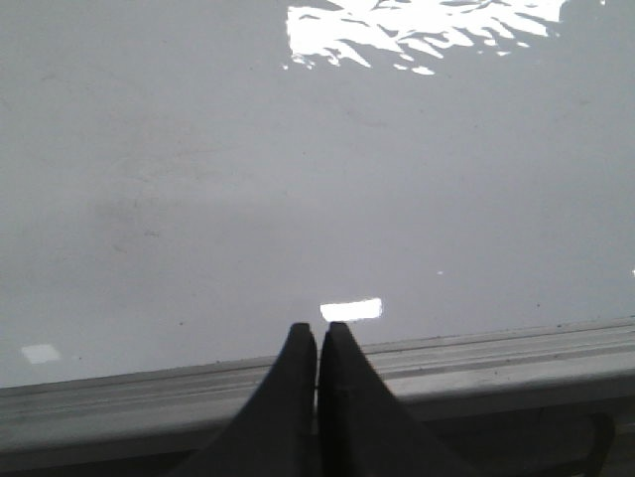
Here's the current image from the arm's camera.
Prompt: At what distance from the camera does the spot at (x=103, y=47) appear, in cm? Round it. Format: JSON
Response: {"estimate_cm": 21}

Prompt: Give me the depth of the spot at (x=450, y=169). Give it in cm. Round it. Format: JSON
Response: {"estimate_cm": 21}

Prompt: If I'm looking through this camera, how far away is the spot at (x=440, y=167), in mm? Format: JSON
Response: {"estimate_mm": 212}

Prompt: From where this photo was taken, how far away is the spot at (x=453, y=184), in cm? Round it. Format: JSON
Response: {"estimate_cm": 21}

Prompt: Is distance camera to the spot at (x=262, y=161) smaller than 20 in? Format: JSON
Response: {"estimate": true}

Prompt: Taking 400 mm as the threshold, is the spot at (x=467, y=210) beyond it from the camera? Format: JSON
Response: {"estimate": false}

